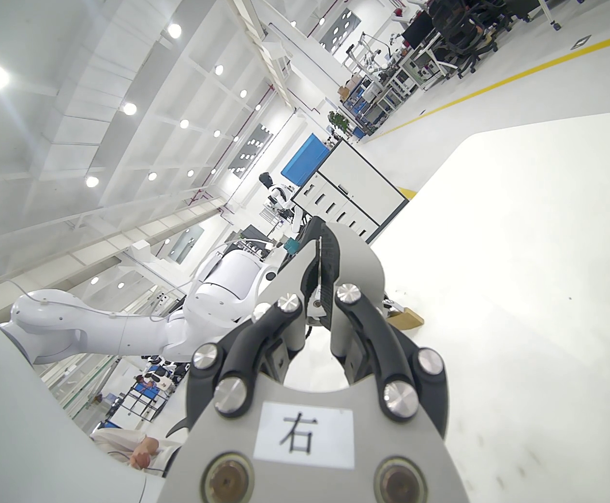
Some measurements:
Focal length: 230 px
### How far is the spot at pixel 228,148 from me, looking through this camera?
19.7 ft.

### depth of the spot at pixel 63,246
12.5 ft.

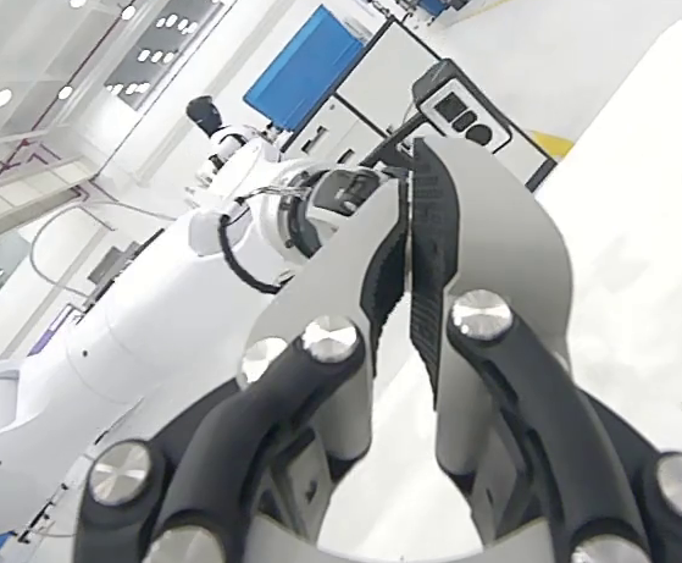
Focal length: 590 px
### How far is the spot at pixel 156,141 from me, looking through this camera?
19.7 ft.

### depth of the spot at pixel 98,132
20.0 ft.

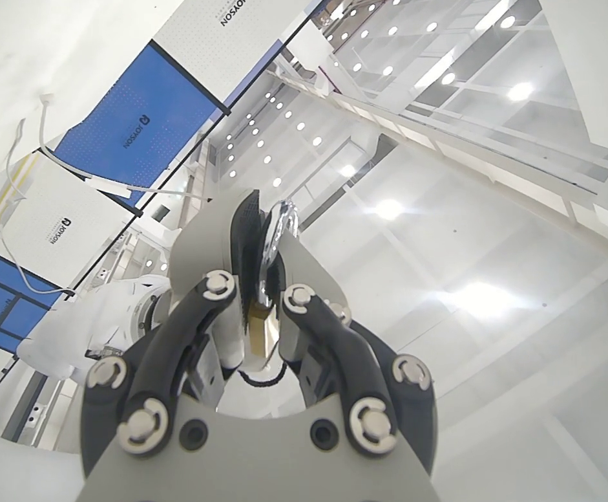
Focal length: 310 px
### How far is the spot at pixel 524,243 from me, looking through this camera?
21.6 ft.

### depth of the spot at pixel 265,175
42.6 ft.

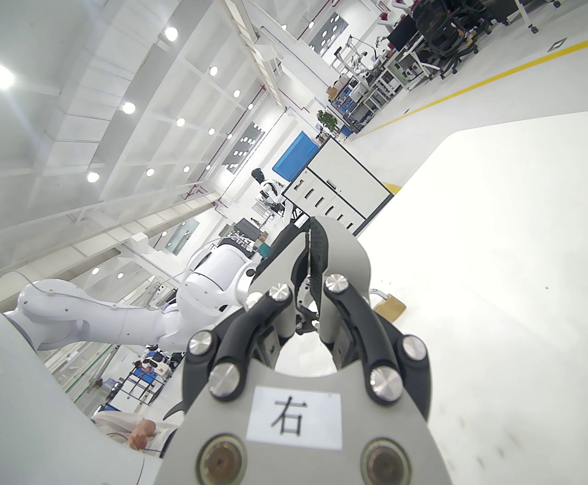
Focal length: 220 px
### How far is the spot at pixel 72,79 from me, looking through this camera?
7.9 ft.

### depth of the spot at pixel 149,385
14.4 ft.

